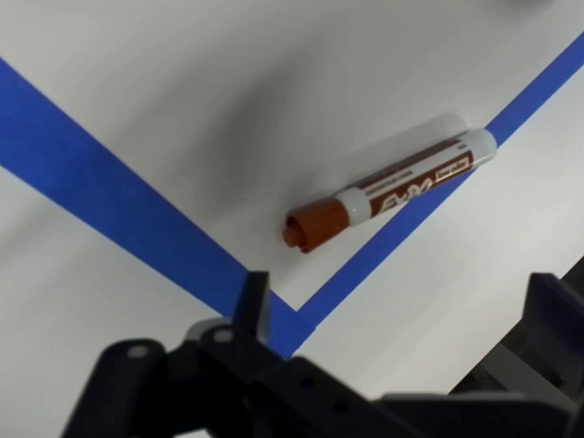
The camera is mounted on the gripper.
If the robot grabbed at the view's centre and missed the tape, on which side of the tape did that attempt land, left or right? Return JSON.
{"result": "right"}
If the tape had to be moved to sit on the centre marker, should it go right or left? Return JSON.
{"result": "right"}
